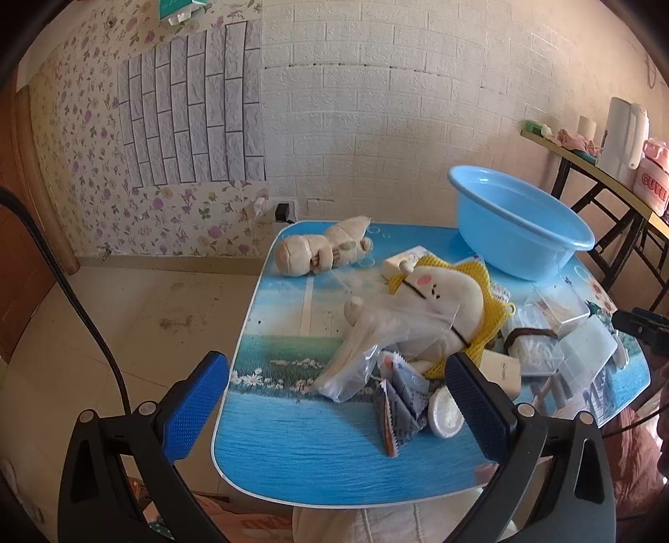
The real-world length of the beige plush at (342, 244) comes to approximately 102 mm.
